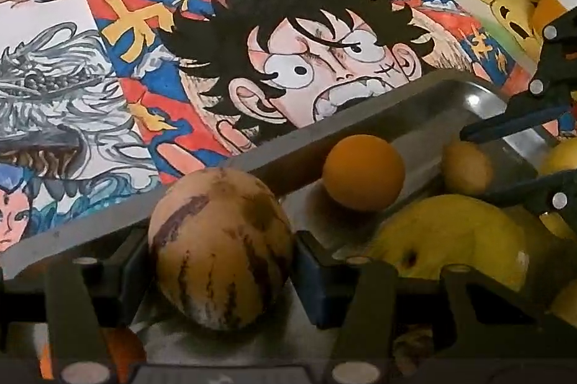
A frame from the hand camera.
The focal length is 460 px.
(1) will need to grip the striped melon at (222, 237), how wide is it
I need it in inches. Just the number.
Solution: 1.9
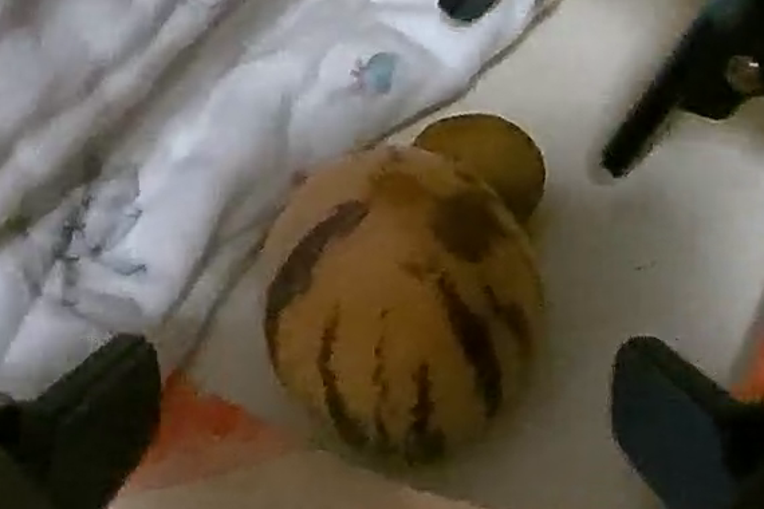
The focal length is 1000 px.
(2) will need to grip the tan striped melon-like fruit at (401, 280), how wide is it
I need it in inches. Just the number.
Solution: 1.9
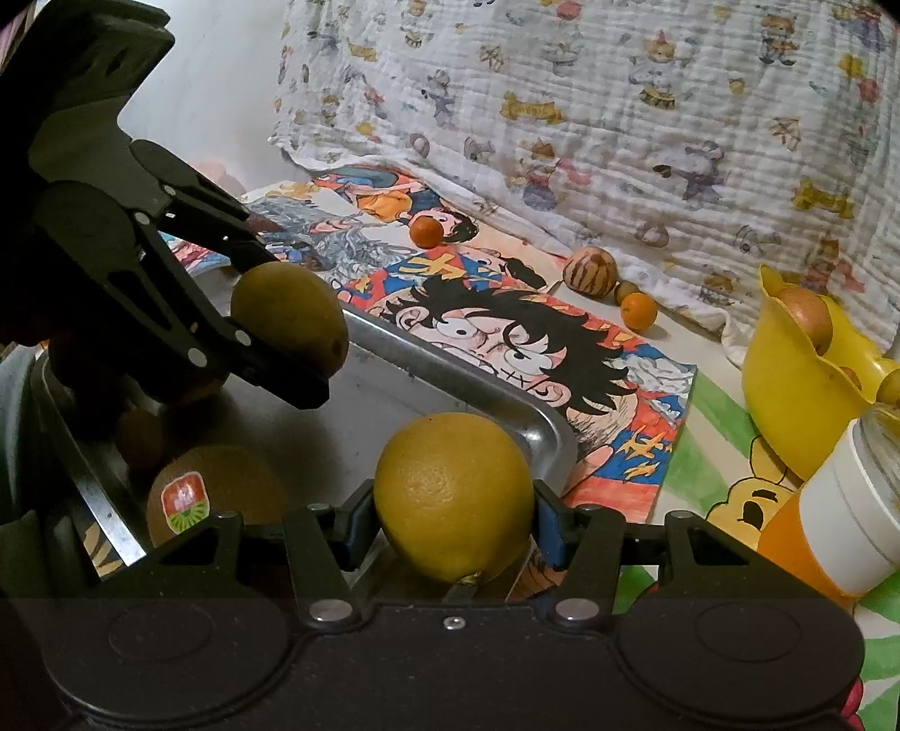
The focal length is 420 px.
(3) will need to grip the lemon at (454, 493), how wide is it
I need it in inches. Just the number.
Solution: 1.8
